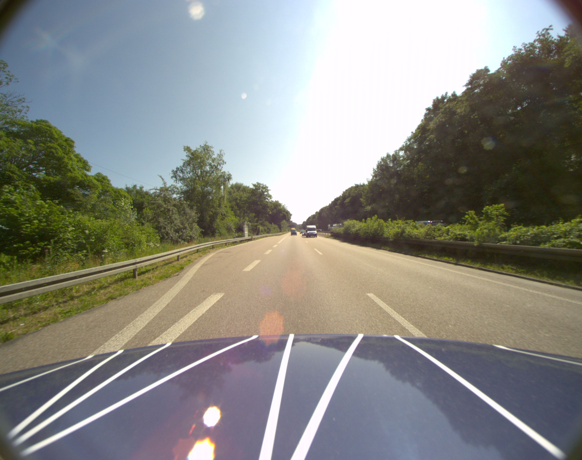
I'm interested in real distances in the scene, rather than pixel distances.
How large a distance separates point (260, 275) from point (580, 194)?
26.6m

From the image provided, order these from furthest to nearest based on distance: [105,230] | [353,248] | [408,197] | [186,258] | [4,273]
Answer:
[408,197]
[353,248]
[186,258]
[105,230]
[4,273]

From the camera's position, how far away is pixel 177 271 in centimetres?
865

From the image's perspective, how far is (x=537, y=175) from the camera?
62.7 feet

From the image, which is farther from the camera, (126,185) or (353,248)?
(126,185)

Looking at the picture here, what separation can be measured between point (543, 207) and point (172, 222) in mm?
33558

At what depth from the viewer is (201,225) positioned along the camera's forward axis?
2408cm

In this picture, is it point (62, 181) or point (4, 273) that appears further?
point (62, 181)

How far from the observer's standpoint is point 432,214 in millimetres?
34469

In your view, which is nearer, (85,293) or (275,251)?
(85,293)

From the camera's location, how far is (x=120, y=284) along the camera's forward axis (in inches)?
256

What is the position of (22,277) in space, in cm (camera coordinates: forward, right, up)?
(576, -760, -127)

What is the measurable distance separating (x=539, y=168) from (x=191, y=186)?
33.9 metres

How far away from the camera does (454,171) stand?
1296 inches

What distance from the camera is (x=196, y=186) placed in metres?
22.1

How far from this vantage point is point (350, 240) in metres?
24.1

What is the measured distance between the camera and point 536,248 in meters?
6.10

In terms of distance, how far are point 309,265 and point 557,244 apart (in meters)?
7.83

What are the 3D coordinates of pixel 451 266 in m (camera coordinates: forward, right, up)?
(8.19, 6.37, -1.37)

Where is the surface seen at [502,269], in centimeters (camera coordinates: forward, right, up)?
(658, 677, -121)

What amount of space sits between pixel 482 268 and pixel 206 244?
18.5 m

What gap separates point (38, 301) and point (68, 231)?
13.3 feet

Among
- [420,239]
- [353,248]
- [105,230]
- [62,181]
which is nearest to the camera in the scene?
[105,230]
